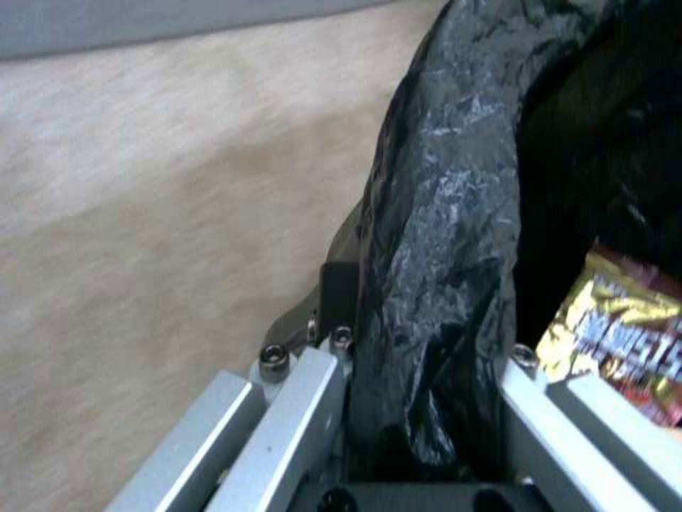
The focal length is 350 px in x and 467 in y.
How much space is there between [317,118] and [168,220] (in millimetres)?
233

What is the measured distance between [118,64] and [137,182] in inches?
4.54

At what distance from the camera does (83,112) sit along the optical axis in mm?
343

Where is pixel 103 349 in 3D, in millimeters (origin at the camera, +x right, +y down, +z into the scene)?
(-193, 59, 285)

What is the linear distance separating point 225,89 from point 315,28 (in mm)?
199

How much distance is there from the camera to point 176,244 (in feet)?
1.12

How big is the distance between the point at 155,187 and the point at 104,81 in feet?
0.35

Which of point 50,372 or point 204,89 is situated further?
point 204,89

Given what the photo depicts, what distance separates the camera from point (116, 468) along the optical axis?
263mm

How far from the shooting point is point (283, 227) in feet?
1.32

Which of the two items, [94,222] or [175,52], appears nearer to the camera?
[94,222]

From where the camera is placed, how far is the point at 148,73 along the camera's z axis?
39.1 cm

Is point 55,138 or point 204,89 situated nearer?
point 55,138

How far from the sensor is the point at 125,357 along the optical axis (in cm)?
29.0

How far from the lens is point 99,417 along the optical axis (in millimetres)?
269

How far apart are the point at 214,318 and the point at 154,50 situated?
254mm

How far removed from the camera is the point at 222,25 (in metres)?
0.45

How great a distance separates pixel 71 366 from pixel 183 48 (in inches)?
11.78

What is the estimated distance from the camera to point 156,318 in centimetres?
31.1

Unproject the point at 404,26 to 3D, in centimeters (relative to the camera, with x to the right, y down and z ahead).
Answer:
(13.0, -33.6, 68.2)

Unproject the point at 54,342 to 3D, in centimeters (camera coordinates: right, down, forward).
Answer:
(-22.3, 5.2, 27.2)

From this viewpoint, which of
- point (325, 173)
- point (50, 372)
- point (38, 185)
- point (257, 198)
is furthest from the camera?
point (325, 173)

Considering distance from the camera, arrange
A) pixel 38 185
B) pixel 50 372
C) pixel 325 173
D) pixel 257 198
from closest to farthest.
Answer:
pixel 50 372 → pixel 38 185 → pixel 257 198 → pixel 325 173
